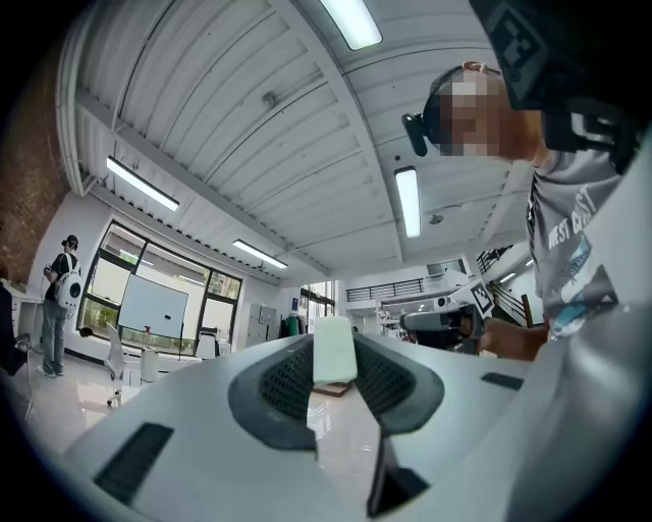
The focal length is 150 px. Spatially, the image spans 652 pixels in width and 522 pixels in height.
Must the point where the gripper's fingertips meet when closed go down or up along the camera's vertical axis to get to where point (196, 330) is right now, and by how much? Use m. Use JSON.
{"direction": "down", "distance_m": 1.642}

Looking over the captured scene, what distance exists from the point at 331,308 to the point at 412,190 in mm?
7437

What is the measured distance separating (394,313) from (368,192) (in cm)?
244.7

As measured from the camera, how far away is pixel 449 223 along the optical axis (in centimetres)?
238.7

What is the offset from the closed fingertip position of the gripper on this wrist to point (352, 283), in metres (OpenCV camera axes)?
(1.423, 1.338, 8.519)

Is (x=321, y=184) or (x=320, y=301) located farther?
(x=320, y=301)

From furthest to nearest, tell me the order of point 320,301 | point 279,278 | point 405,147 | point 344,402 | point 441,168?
point 320,301 → point 279,278 → point 344,402 → point 441,168 → point 405,147

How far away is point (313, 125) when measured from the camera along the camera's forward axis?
1.16m

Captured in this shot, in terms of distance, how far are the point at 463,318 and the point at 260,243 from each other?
333.6 centimetres

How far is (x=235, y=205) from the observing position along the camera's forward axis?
6.734ft

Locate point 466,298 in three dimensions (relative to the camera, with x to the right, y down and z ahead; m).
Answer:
(0.271, 0.076, 0.237)

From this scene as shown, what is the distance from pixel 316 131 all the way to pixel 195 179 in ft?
5.39

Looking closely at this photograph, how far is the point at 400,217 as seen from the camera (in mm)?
2315

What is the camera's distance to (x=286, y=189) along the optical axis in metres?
1.86

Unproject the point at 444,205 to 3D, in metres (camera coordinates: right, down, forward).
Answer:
(1.833, -0.852, 2.001)

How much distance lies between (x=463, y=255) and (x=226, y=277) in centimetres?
603.8

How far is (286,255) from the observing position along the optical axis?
3.40 m

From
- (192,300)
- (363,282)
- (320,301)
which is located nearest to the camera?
(192,300)

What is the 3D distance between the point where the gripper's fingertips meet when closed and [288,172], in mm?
1925

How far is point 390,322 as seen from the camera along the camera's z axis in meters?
2.58

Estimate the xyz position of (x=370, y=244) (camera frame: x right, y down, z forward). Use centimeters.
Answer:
(87.1, -31.8, 308.3)

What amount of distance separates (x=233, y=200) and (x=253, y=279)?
9.751 ft

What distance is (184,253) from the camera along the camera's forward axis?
9.177ft

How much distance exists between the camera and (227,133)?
3.679ft

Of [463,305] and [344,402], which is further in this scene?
[344,402]

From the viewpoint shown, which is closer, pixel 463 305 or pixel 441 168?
pixel 463 305

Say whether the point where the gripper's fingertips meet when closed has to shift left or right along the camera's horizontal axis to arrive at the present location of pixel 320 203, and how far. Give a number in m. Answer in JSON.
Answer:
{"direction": "left", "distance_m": 0.114}
